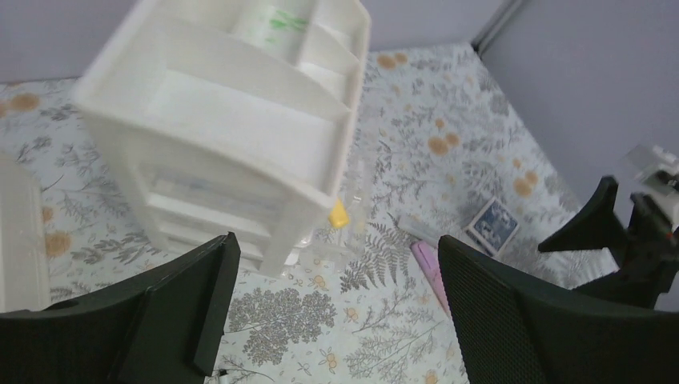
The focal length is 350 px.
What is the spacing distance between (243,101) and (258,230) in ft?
0.37

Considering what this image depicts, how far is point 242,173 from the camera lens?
0.22m

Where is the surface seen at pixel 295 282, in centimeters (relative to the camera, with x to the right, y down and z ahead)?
(-6.0, 11.3, 44.5)

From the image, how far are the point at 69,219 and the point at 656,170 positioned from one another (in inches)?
24.32

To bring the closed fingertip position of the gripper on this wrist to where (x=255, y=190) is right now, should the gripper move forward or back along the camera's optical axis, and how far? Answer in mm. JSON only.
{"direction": "forward", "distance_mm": 97}

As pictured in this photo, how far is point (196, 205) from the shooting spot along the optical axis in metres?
0.30

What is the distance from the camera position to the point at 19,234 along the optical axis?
327mm

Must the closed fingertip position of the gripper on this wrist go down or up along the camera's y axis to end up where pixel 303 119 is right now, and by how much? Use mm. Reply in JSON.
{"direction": "up", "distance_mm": 86}

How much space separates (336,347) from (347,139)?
275mm

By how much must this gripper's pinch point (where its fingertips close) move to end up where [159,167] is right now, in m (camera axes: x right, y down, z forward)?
(-0.127, -0.039, 0.094)

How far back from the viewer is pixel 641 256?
0.33 metres

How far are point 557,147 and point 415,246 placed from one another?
0.47 m

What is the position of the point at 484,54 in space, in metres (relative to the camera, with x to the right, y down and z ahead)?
(0.350, -0.345, 0.833)

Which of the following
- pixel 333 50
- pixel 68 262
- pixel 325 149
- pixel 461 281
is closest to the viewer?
pixel 461 281

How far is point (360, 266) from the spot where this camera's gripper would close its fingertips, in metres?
0.34

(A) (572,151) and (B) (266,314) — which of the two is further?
(A) (572,151)

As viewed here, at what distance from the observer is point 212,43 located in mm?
260

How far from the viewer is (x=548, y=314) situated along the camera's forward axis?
70 mm

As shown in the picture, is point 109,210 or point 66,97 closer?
point 109,210

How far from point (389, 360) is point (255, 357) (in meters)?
0.17

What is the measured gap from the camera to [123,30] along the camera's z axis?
22.6 cm

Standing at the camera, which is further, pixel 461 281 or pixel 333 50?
pixel 333 50

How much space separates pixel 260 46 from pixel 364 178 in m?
0.28

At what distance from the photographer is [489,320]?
9.7cm

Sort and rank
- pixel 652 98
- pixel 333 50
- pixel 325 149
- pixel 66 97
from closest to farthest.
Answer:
pixel 325 149 → pixel 333 50 → pixel 66 97 → pixel 652 98

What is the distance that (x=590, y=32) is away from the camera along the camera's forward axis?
0.64m

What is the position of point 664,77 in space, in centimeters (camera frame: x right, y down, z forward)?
(54.1, -19.9, 57.2)
